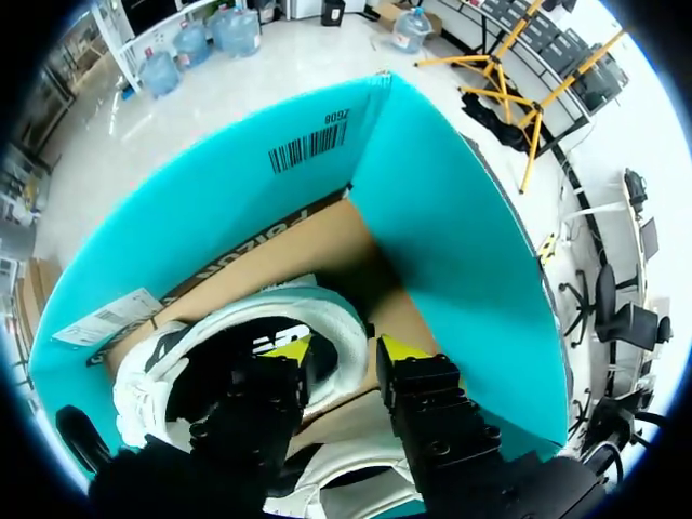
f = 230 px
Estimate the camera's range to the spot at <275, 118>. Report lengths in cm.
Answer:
About 7.4 cm.
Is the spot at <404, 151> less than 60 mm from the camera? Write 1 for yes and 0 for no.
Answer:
0
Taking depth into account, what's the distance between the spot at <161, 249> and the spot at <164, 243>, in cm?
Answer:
About 0.6 cm.
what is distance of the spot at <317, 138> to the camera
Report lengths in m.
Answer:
About 0.102 m.
